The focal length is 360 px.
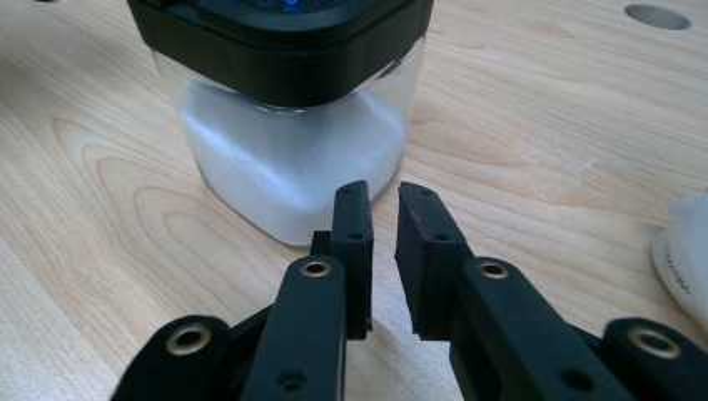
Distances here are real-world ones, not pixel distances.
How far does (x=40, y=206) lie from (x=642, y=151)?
28.2 cm

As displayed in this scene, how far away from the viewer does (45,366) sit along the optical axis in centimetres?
10.9

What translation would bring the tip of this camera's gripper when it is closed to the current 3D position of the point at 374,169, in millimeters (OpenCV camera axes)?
(-1, -18, 18)

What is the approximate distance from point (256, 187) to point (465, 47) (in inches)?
7.75

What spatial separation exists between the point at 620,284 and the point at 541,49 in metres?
0.186

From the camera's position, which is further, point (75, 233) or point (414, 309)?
point (75, 233)

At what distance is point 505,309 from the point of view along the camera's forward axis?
0.192ft

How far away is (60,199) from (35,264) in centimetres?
3.2

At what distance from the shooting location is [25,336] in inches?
4.52

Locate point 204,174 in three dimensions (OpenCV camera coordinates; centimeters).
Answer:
(-6.2, -1.1, 15.0)

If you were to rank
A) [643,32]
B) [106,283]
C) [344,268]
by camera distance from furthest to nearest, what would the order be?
1. [643,32]
2. [106,283]
3. [344,268]

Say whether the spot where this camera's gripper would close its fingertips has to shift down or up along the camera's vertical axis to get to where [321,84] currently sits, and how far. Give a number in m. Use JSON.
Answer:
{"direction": "up", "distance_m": 0.036}

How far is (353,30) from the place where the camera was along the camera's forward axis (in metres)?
0.089

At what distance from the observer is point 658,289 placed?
13.4 cm

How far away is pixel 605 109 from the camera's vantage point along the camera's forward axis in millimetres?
210

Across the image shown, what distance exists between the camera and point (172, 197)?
6.06 inches

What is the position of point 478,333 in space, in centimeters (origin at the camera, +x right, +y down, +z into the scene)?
(2.1, 2.3, 6.2)

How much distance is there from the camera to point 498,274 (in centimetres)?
6.9

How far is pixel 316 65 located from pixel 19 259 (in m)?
0.134

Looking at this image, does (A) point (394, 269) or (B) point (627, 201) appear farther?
(B) point (627, 201)

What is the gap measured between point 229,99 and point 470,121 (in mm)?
135

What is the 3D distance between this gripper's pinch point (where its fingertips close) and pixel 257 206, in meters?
0.048

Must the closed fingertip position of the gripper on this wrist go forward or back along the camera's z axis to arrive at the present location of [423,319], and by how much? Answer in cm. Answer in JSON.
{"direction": "back", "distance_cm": 3.3}

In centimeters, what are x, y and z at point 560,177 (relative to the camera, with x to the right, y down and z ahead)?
(9.8, -1.1, 17.1)

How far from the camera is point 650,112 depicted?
0.687 ft

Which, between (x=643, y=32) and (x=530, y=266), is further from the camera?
(x=643, y=32)

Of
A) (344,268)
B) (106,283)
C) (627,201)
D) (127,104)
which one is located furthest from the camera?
(127,104)
